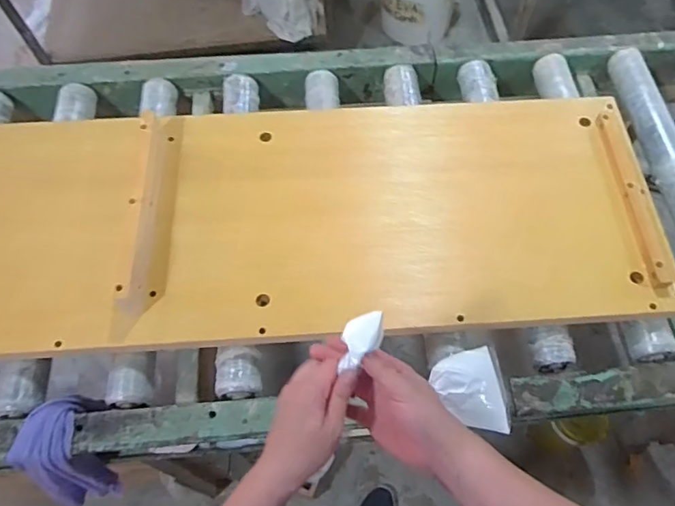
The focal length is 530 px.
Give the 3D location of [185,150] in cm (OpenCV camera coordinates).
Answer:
(-24.4, -16.5, 86.7)

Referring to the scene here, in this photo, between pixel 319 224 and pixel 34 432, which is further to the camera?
pixel 319 224

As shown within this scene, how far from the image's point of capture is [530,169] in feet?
2.785

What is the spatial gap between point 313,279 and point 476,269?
0.248m

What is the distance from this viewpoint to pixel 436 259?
808 millimetres

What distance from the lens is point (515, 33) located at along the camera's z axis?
70.23 inches

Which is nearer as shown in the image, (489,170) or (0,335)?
(0,335)

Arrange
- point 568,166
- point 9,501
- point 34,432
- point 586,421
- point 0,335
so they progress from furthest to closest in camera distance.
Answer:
point 9,501, point 586,421, point 568,166, point 0,335, point 34,432

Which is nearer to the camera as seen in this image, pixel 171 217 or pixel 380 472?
pixel 171 217

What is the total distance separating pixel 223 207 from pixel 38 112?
1.615 feet

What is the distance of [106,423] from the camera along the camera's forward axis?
27.46 inches

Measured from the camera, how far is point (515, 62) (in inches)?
39.68

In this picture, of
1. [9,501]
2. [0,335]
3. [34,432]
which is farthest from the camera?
[9,501]

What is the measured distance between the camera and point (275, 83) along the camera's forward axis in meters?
1.015

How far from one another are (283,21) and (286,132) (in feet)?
3.534

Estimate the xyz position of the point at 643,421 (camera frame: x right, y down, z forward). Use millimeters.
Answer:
(706, 387, 1169)

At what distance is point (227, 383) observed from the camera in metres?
0.721

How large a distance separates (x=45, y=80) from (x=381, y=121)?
62.2 cm

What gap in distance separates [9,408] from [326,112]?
2.122 ft

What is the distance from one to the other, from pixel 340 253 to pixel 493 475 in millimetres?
461

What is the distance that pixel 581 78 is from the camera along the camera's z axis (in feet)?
3.356

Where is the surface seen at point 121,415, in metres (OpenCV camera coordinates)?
(-0.283, 0.214, 0.704)

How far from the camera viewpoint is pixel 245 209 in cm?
85.5
